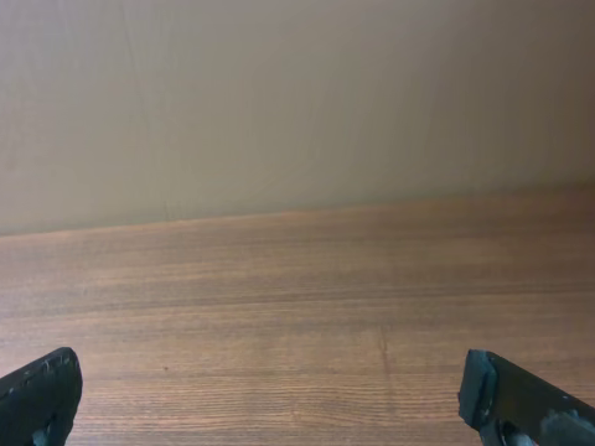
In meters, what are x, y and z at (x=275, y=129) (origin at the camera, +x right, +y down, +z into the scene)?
(-0.033, -0.138, 0.591)

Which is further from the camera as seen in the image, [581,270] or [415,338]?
[581,270]

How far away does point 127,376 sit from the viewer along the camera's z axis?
34.5 cm

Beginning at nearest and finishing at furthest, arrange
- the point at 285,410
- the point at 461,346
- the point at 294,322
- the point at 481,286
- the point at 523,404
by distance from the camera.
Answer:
the point at 523,404, the point at 285,410, the point at 461,346, the point at 294,322, the point at 481,286

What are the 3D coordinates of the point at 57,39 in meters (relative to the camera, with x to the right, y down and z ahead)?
(-0.331, -0.254, 0.532)

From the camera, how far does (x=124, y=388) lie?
33.2 cm

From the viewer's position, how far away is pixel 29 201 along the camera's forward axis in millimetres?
639

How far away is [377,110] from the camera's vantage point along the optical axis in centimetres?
58.0

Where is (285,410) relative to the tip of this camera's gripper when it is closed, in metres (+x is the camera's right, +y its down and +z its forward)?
(-0.004, 0.107, 0.207)

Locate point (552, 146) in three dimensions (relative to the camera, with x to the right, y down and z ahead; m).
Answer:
(0.372, -0.112, 0.604)

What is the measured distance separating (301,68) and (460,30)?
0.213 m

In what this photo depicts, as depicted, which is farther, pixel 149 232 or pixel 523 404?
pixel 149 232

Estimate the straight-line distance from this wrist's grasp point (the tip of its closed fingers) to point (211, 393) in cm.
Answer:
25.8

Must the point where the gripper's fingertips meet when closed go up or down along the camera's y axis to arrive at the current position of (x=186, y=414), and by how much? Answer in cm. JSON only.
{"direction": "down", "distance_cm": 11.3}

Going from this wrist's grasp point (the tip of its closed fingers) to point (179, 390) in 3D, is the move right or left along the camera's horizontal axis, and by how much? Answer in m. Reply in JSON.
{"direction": "left", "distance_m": 0.093}

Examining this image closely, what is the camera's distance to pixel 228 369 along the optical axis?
342 mm

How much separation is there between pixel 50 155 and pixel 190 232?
0.844ft

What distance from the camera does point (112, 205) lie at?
64.3 centimetres

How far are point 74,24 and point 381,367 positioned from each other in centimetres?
56.9

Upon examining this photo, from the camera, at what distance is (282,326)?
388 mm

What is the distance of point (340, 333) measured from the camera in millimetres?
373

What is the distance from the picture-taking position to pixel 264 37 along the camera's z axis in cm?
53.6

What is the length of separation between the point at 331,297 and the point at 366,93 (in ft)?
1.003

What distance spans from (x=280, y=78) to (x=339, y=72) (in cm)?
8.1

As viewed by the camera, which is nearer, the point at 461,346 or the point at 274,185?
the point at 461,346

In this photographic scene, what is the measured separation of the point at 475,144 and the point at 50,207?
0.679m

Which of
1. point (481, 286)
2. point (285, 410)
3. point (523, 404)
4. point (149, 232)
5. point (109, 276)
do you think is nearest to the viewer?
point (523, 404)
